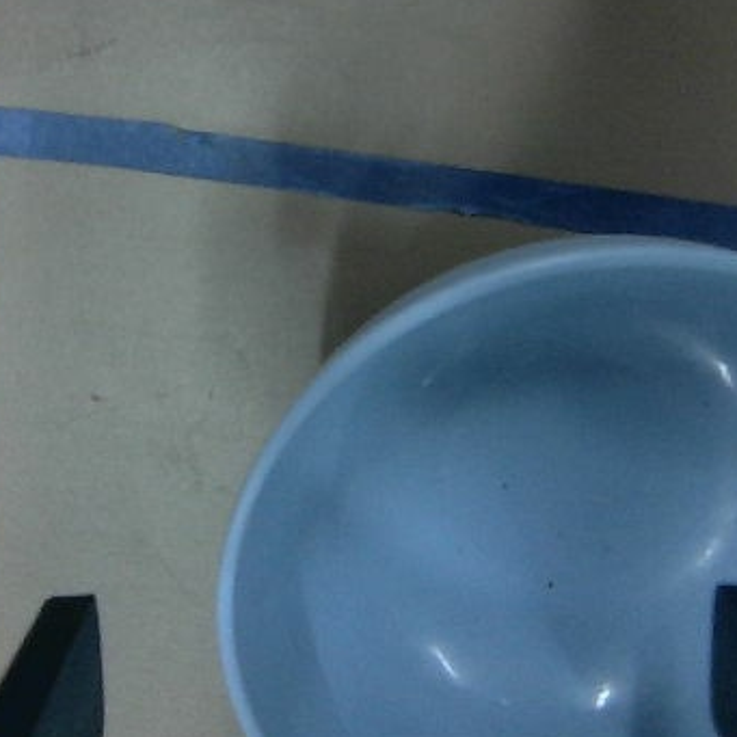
Operator: which way to nudge the arm for the blue bowl seen at (595, 530), left or right
Robot: right
Operator: Tell me the distance between the camera and the blue bowl seen at (595, 530).
Robot: approximately 21.1 cm
